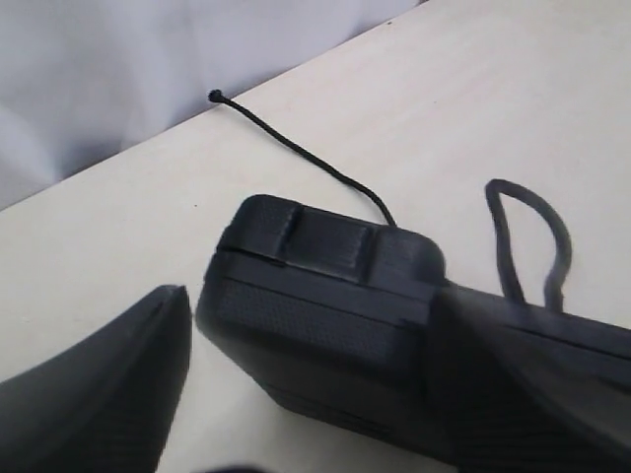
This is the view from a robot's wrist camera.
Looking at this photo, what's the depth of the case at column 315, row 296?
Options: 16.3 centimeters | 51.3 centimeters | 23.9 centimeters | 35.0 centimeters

16.3 centimeters

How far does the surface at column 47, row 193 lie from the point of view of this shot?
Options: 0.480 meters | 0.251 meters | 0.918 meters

0.480 meters

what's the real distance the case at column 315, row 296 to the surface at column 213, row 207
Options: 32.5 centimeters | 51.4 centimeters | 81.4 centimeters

32.5 centimeters

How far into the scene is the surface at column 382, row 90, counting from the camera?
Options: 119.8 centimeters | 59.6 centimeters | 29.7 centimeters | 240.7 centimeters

59.6 centimeters

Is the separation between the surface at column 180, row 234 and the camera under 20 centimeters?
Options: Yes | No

No

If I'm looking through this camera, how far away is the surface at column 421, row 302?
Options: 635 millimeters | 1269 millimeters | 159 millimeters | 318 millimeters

159 millimeters

